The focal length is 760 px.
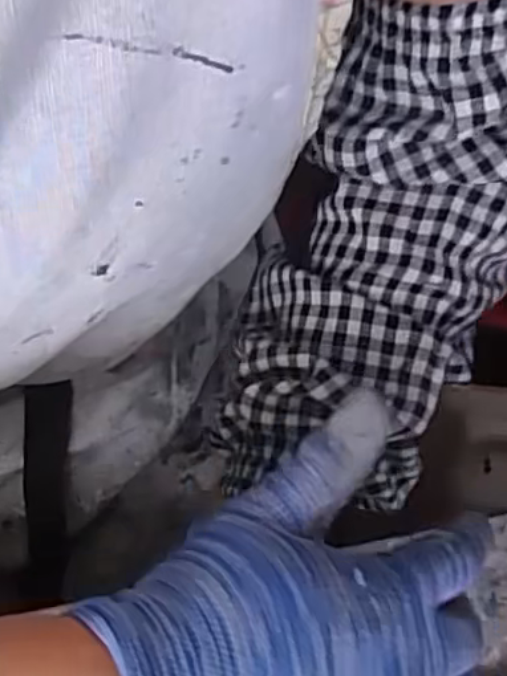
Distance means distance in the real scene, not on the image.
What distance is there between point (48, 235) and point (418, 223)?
0.17m

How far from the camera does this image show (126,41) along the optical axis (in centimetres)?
19.2

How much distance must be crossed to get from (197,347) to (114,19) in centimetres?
28.0

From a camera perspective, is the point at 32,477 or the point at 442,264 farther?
the point at 32,477

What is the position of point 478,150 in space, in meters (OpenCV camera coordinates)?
(0.085, -0.070, 0.331)

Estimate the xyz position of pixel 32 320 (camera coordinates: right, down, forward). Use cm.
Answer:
(-7.5, -0.6, 25.5)

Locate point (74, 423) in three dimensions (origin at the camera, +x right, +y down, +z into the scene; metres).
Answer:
(-0.099, 0.048, 0.412)

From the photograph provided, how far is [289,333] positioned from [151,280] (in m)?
0.10

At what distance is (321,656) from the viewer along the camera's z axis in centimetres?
22.4

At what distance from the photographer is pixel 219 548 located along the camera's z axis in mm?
235

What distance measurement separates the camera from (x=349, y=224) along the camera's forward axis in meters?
0.36

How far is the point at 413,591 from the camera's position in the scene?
24.9 centimetres

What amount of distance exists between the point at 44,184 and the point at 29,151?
0.01 meters

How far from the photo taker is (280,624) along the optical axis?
22.3cm

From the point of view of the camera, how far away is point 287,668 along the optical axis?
220 mm

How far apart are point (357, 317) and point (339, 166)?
0.06m

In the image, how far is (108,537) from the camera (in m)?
0.45

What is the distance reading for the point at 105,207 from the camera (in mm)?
227

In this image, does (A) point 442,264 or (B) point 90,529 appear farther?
(B) point 90,529

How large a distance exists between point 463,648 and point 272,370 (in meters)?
0.14
